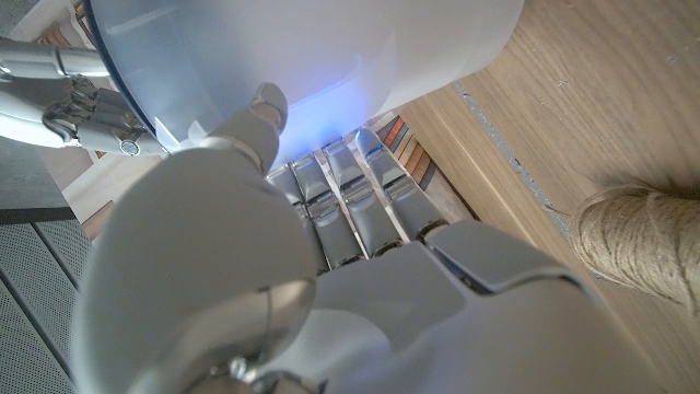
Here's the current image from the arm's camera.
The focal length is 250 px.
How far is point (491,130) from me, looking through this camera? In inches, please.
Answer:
13.6 inches.
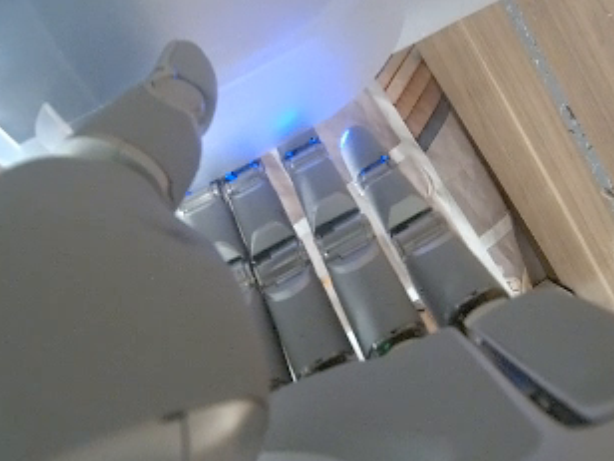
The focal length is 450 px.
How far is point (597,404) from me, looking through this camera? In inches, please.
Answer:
2.4 inches.
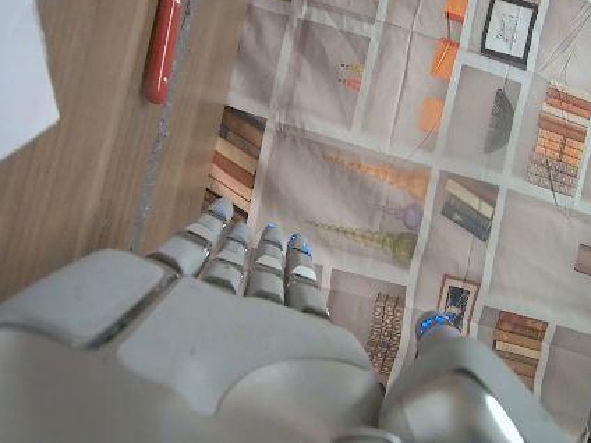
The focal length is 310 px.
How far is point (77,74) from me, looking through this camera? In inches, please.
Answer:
6.0 inches.
